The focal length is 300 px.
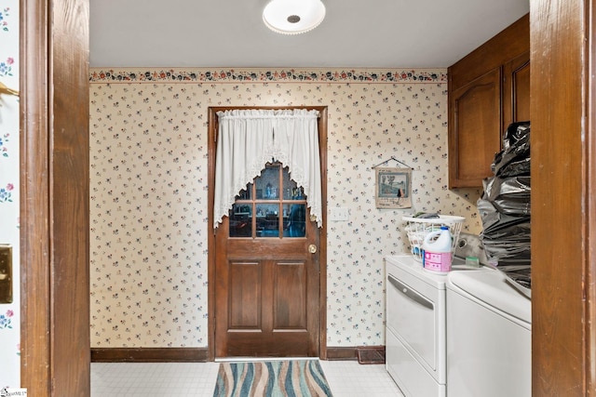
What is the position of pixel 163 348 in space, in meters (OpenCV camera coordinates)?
(-1.12, 1.24, 2.48)

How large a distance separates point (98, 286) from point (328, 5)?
270 centimetres

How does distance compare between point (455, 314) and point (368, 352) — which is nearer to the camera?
point (455, 314)

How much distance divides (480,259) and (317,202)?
126 centimetres

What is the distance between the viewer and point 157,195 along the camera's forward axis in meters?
2.48

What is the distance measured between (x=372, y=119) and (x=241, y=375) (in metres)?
2.30

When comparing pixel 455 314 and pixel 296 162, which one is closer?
pixel 455 314

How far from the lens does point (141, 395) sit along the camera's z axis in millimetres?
2086

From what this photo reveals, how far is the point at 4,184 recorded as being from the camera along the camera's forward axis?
59cm

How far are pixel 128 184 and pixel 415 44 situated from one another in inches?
97.0

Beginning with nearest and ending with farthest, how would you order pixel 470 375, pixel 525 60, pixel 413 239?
pixel 470 375 < pixel 525 60 < pixel 413 239

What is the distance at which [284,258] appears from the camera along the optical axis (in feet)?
8.37

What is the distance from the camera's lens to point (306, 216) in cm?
256

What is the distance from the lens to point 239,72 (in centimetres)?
248

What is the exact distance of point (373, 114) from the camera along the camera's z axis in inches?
99.3

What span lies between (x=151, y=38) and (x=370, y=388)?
288cm

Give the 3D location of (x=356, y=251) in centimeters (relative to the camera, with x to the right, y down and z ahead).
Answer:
(49, 45, 253)

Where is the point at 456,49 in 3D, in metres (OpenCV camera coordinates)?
(1.17, -1.10, 2.21)

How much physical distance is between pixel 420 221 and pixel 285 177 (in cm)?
113

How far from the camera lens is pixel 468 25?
1.89 metres

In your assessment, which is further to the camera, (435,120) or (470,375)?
(435,120)

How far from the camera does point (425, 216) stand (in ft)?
7.51

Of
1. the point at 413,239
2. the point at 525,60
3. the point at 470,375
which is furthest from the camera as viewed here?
the point at 413,239
